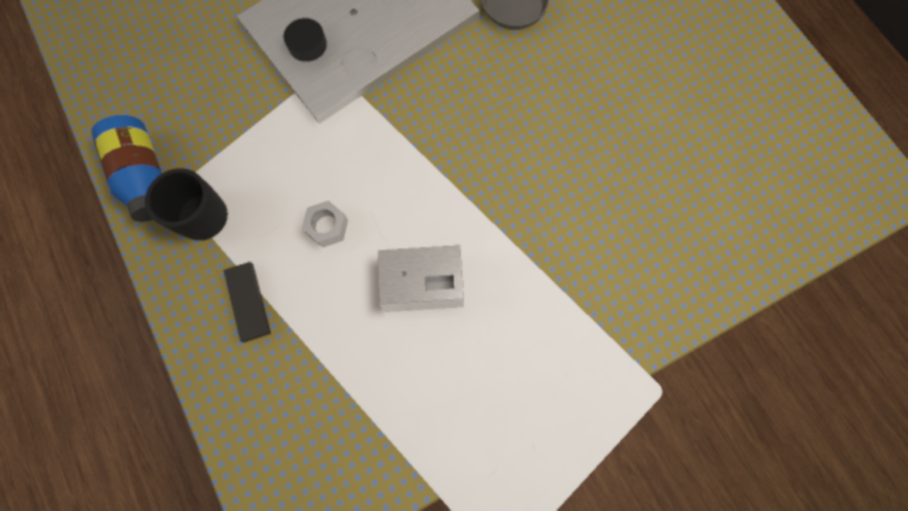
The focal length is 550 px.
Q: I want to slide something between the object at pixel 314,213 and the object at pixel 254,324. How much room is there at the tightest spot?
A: 6.0 cm.
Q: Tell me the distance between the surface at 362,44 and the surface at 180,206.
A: 25.9 cm.
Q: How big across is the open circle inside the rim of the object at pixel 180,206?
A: 5.0 cm.
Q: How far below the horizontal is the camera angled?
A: 75°.
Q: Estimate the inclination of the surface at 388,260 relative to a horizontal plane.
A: 0°.
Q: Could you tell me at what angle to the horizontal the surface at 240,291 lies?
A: 0°.
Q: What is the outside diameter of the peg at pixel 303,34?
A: 4.3 cm.
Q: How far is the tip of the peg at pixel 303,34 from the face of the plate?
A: 1.7 cm.
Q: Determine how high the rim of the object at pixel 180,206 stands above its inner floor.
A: 5.2 cm.
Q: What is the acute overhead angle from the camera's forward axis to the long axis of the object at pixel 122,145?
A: 24°.
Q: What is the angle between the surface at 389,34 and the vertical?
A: 90°.
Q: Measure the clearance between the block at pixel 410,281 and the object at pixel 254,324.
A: 11.3 cm.
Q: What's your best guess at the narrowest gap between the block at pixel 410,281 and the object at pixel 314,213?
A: 4.7 cm.
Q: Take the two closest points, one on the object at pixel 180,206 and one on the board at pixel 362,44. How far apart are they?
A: 12.7 cm.
